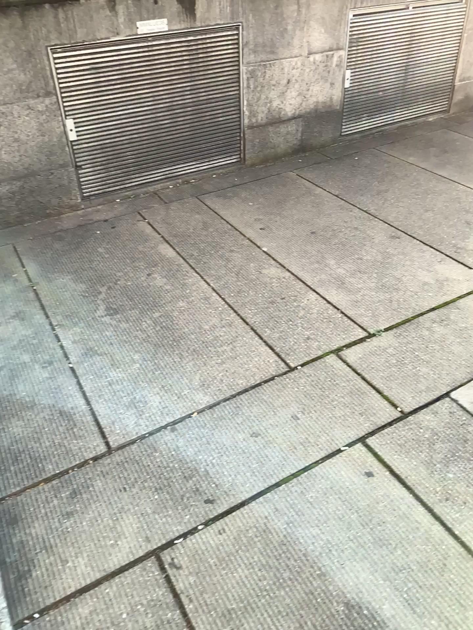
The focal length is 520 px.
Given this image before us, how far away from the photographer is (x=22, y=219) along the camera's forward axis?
314 cm

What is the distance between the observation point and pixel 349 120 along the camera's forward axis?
4.13m

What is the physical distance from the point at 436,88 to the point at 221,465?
405cm

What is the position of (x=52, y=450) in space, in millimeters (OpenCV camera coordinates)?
(-621, 481, 1766)

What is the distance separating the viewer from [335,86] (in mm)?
3836

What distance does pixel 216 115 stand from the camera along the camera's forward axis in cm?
350

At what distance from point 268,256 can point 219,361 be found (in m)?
0.84

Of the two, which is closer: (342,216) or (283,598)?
(283,598)

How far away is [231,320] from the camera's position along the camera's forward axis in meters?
2.32

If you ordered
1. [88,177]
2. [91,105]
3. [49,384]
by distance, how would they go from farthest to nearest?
[88,177], [91,105], [49,384]

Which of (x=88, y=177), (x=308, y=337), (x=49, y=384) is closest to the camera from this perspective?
(x=49, y=384)

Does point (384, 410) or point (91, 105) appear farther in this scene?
point (91, 105)

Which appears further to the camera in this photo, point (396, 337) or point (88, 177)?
point (88, 177)

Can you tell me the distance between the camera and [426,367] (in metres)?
2.02

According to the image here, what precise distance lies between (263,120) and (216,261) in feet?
4.85

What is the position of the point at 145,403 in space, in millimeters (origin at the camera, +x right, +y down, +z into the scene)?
(-332, 351, 1924)

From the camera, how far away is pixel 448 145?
3947mm

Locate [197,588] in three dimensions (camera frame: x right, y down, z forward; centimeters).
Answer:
(-10, 75, 140)

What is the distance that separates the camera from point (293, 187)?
343 centimetres

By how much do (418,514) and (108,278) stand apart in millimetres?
1776

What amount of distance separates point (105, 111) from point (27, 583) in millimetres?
2555

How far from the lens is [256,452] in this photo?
5.69 ft

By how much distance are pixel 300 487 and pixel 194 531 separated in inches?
13.7
